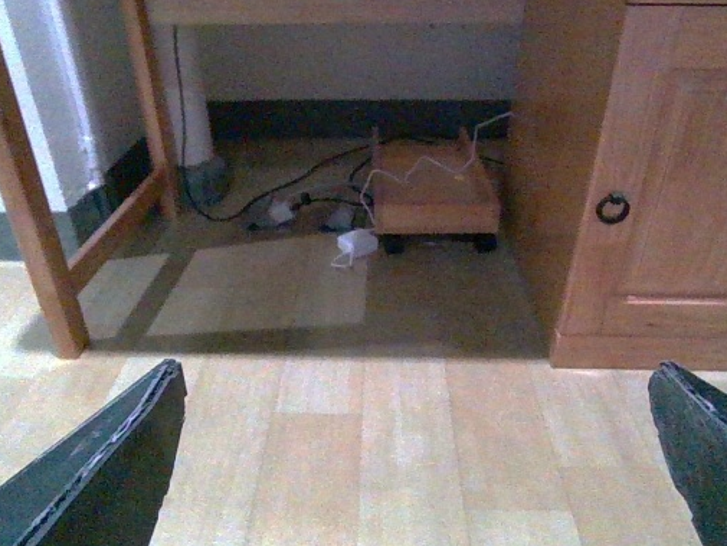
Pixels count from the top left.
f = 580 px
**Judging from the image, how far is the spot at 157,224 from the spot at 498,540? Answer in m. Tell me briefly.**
A string stretched from the spot at 157,224 to the spot at 498,540 would measure 1.003 metres.

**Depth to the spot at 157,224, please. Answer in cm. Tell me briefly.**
The camera is separated from the spot at 157,224 by 131.9 centimetres.

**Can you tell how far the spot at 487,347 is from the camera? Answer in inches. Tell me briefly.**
The spot at 487,347 lies at roughly 37.0 inches from the camera.

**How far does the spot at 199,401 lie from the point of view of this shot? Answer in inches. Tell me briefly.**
From the lens, the spot at 199,401 is about 33.4 inches away.

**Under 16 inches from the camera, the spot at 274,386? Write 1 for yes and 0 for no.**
0

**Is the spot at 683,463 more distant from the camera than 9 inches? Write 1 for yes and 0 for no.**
0

